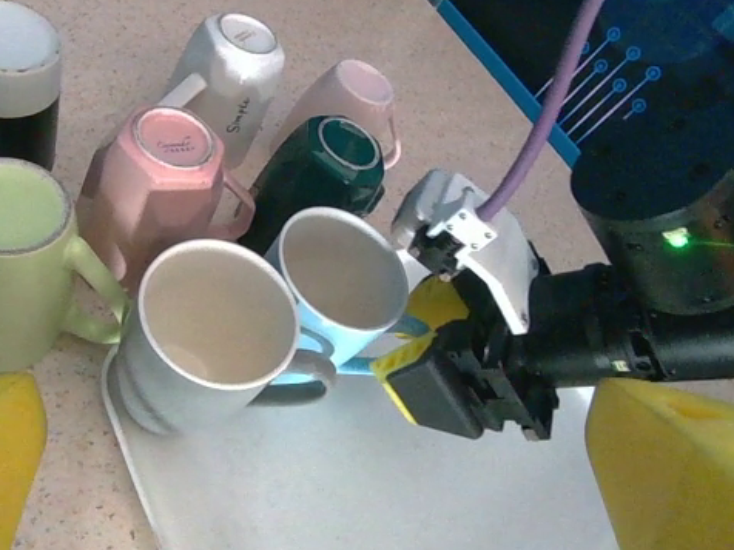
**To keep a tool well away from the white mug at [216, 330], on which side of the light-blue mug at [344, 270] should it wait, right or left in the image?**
right

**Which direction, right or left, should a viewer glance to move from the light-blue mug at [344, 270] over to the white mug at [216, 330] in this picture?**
left

